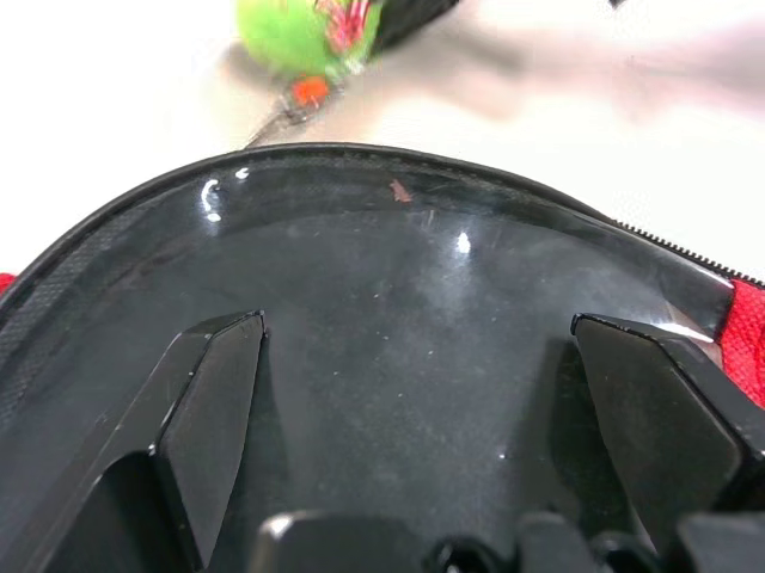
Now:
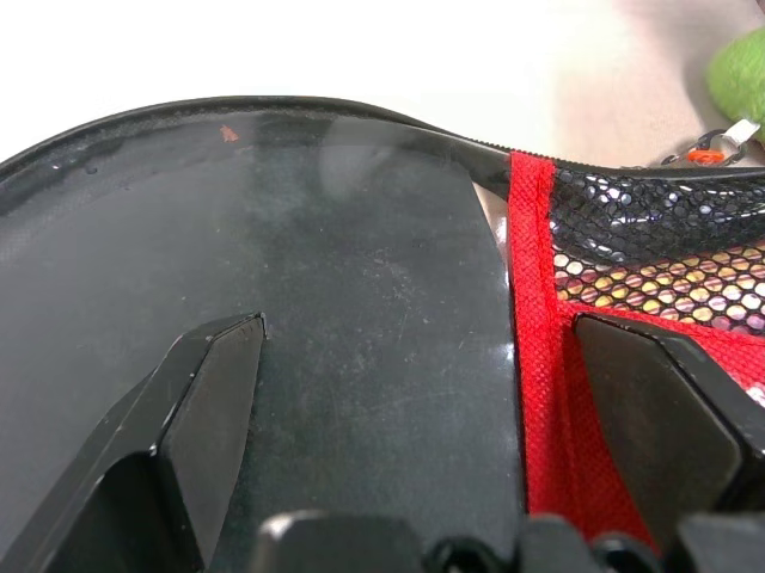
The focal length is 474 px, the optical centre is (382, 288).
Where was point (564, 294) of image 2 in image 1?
hidden
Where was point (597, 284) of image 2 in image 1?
hidden
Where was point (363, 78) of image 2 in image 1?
[427, 120]
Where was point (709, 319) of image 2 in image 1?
out of view
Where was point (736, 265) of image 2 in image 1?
out of view
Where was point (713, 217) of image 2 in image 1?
out of view
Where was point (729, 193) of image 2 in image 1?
out of view
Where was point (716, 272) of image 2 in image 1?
out of view
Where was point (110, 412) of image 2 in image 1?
on the gripper
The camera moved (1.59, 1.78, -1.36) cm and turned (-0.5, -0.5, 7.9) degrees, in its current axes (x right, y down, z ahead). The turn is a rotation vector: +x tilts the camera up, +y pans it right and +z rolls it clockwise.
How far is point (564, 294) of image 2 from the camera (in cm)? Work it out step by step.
In image 1: hidden, so can't triangulate
Estimated depth ≈ 11.1 cm
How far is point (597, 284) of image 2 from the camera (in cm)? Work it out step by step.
In image 1: hidden, so can't triangulate
Estimated depth ≈ 11.3 cm
